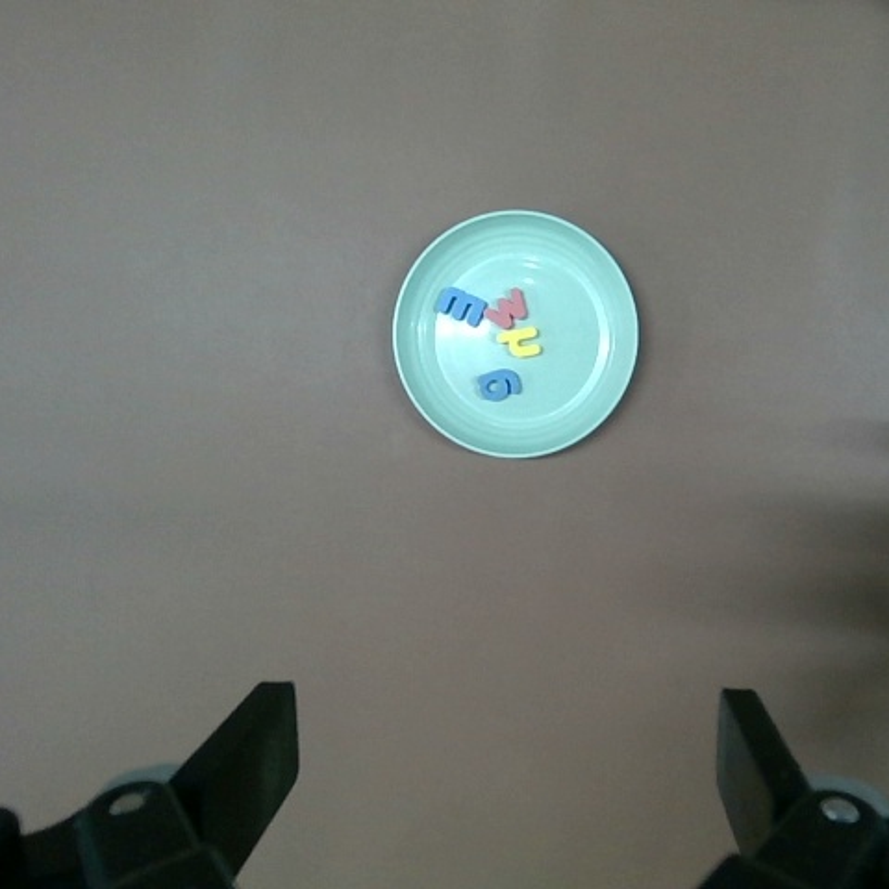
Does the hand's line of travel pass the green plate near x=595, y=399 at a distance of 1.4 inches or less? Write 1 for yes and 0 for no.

0

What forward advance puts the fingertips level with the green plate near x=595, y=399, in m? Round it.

0.44 meters

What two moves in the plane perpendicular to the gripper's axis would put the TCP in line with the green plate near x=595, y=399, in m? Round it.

right by 0.04 meters, up by 0.07 meters

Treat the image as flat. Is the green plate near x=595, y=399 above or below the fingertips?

above

